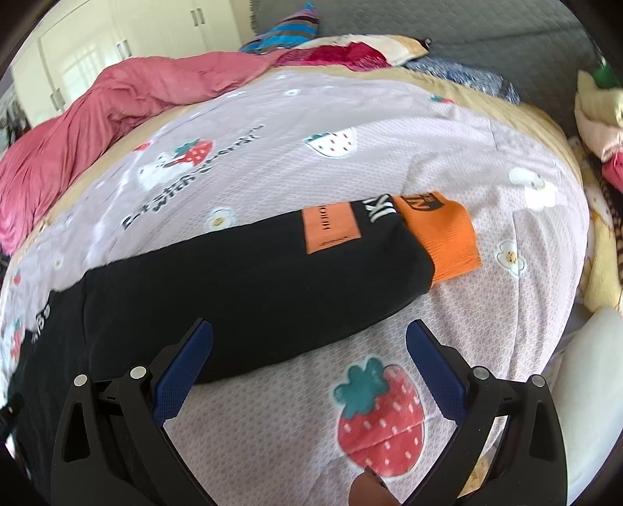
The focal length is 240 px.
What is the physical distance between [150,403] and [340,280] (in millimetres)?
123

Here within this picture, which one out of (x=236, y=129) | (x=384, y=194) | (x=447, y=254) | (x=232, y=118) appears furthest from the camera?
(x=232, y=118)

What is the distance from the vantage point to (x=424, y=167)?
0.213 metres

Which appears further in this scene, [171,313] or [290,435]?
[171,313]

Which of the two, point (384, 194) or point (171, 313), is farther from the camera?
point (384, 194)

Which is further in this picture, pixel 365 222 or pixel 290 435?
pixel 365 222

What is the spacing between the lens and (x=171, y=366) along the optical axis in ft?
0.230

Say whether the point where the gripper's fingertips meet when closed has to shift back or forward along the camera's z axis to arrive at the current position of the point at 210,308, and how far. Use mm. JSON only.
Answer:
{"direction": "forward", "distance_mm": 25}

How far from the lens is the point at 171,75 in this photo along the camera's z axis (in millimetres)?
648

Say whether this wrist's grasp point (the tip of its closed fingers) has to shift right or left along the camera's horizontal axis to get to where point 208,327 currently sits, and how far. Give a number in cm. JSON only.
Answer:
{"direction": "left", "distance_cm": 5.0}

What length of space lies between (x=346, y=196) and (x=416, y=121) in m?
0.167

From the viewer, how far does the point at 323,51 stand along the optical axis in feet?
2.300

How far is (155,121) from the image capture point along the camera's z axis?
0.697 meters

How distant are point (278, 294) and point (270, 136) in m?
0.251

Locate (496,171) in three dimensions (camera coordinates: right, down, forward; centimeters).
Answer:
(20.8, -9.4, 19.4)

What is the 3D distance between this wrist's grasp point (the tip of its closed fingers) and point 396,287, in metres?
0.053

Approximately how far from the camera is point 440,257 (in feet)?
0.434

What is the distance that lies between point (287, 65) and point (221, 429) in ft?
3.815

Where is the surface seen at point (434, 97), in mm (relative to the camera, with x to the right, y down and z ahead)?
(231, -293, 326)

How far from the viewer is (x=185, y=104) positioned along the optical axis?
0.707 m

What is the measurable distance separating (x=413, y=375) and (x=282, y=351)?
7.5 centimetres

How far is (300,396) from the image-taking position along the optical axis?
112 millimetres

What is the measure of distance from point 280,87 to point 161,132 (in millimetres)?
335

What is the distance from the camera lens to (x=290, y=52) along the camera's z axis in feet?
2.731

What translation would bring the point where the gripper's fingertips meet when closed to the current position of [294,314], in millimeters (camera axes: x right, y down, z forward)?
(-10, -1, 12)

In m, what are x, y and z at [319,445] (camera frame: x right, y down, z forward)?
(0.005, 0.097, 0.094)

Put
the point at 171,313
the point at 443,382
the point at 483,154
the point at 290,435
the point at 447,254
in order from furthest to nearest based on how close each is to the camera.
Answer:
the point at 483,154 > the point at 171,313 > the point at 447,254 > the point at 290,435 > the point at 443,382
